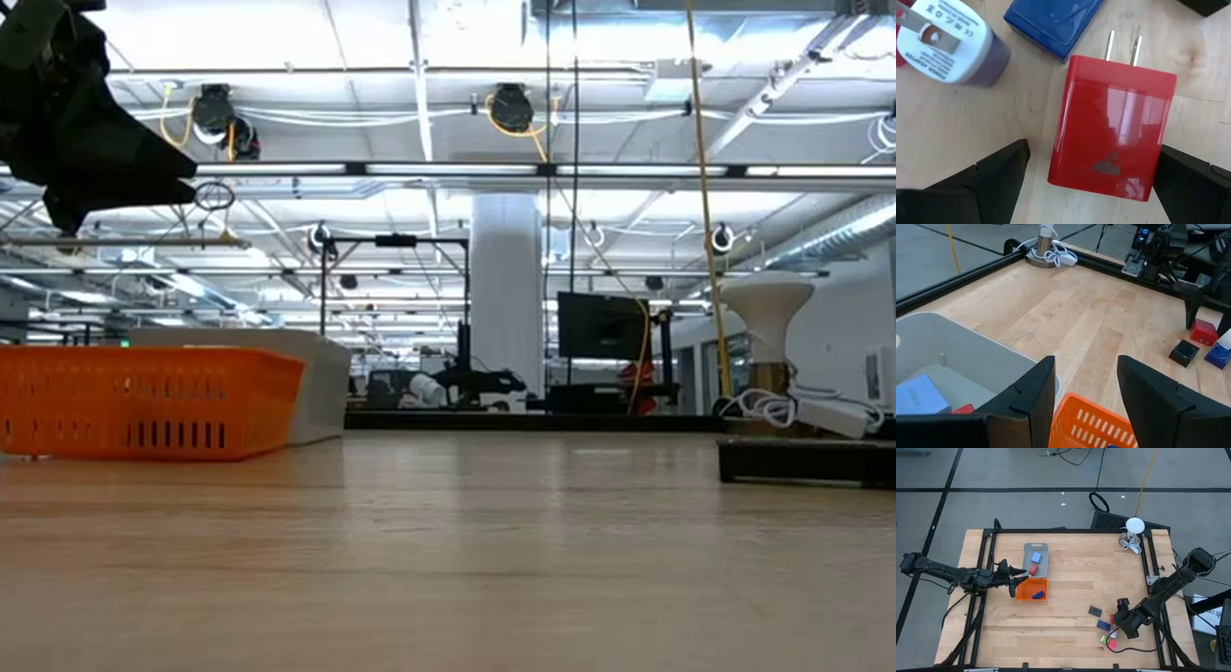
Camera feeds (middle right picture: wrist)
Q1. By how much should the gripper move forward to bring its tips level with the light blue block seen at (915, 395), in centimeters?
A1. Roughly 10.0 centimetres.

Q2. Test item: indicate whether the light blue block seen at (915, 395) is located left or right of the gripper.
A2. Left.

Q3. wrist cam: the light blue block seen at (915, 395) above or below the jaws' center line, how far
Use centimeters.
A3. 9.7 centimetres down.

